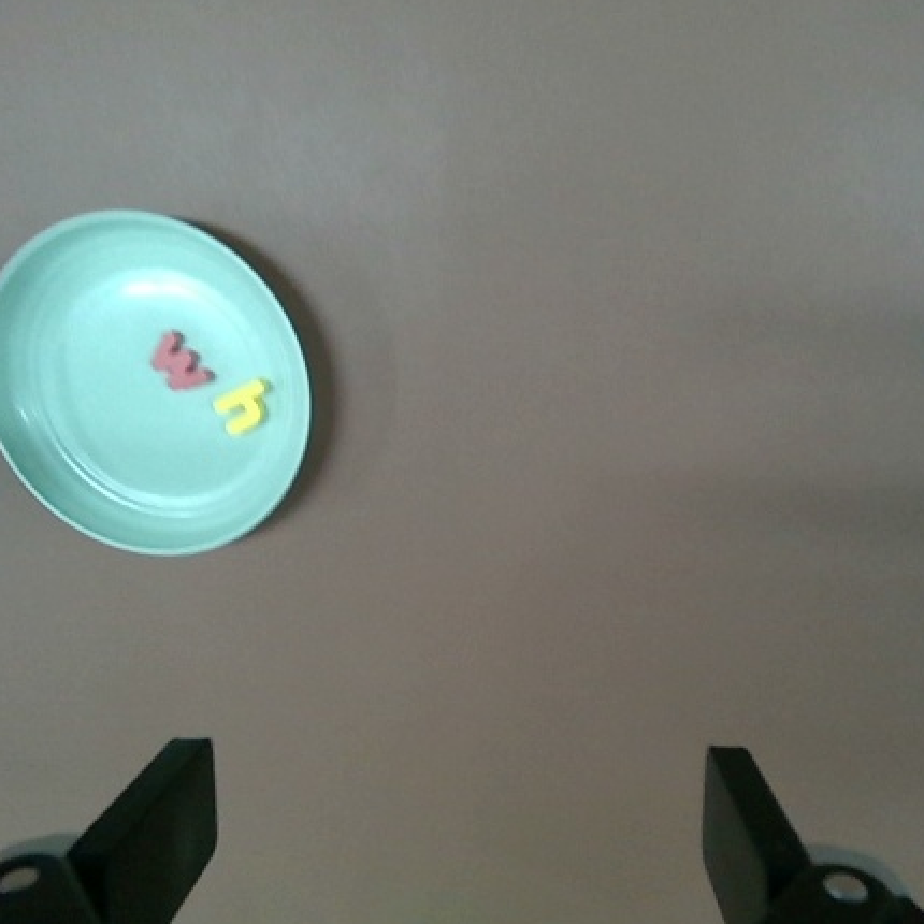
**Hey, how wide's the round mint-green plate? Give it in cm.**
about 20.0 cm

